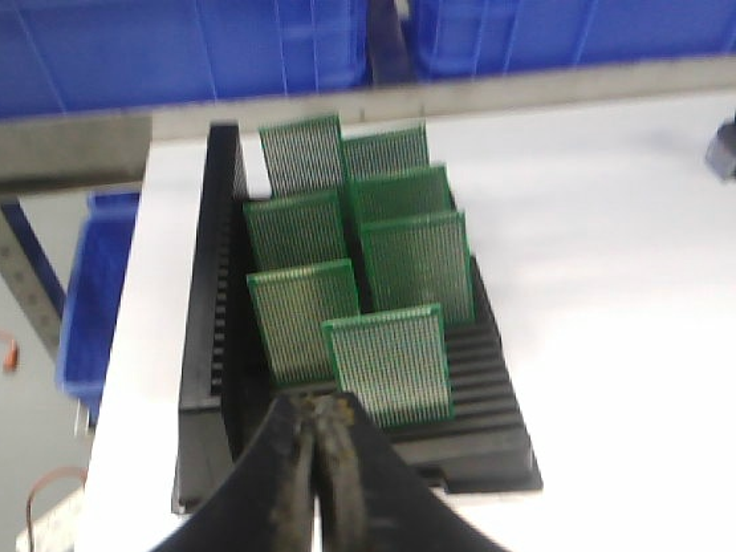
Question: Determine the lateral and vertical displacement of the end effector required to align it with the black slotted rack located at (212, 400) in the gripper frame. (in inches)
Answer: left: 1.7 and down: 3.0

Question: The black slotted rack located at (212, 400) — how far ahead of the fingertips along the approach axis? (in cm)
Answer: 16.1

